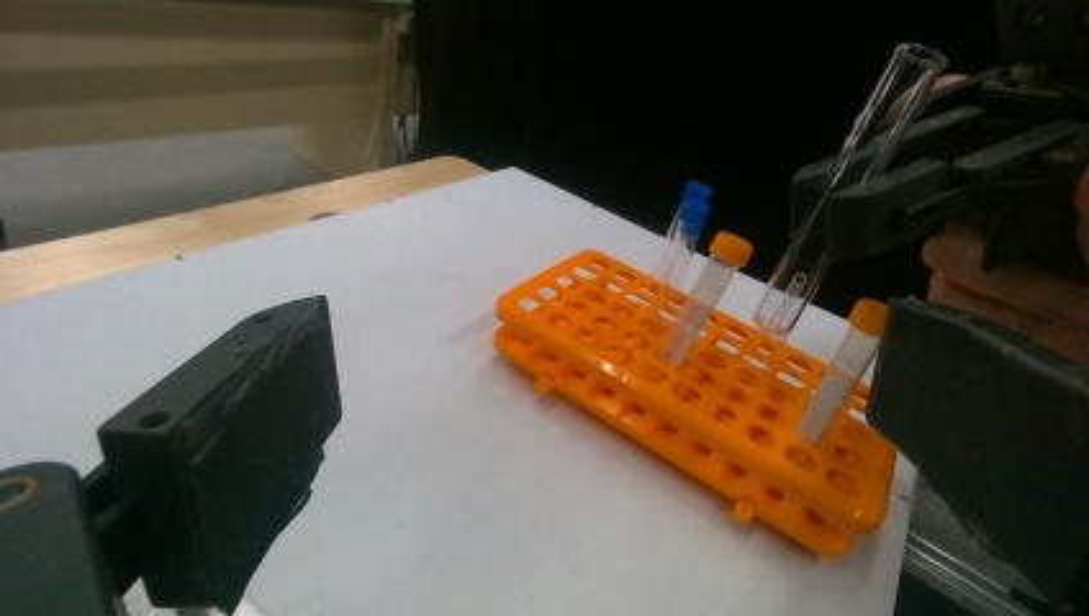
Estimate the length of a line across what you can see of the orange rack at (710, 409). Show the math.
True size ≈ 24.1 cm
Edge pixels: (509, 291), (886, 501)
Size in the image = √((886 - 509)² + (501 - 291)²) = 432 px
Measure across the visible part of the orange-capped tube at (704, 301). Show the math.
True size ≈ 8.4 cm
Edge pixels: (674, 363), (738, 236)
Size in the image = √((738 - 674)² + (363 - 236)²) = 142 px
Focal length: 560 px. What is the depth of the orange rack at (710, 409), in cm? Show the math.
Distance = focal length · true size / size in the image = 560 · 24.1 / 432 = 31.2 cm
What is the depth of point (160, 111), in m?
1.398
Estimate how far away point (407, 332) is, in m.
0.394
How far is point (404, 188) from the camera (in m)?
0.637
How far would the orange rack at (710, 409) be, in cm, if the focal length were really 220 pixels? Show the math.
Distance = focal length · true size / size in the image = 220 · 24.1 / 432 = 12.3 cm
